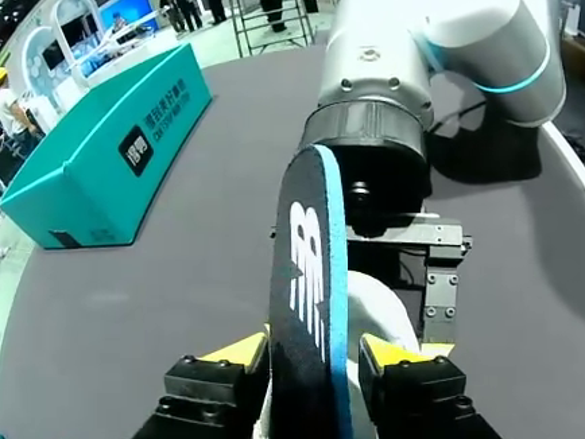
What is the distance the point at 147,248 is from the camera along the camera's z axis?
0.32 m

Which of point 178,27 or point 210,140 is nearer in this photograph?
point 210,140

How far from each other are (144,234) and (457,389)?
1.207 feet

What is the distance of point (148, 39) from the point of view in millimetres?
4251

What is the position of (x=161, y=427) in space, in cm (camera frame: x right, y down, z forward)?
(-3.9, 5.6, 5.7)

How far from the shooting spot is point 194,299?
26.3 centimetres

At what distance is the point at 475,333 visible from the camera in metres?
0.18

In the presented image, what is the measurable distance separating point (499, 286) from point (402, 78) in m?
0.19

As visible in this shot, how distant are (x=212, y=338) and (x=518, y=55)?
13.93 inches

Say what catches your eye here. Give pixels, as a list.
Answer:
- black-and-blue insole (312, 317)

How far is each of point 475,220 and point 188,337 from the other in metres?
0.30

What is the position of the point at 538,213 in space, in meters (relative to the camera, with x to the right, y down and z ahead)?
(0.269, -0.011, 0.228)

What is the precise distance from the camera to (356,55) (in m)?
0.19

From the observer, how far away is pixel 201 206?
0.34 metres

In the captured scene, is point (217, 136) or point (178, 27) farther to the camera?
point (178, 27)

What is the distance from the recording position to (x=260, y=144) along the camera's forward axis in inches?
15.57

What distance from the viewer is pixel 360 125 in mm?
122

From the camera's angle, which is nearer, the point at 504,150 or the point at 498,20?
the point at 498,20
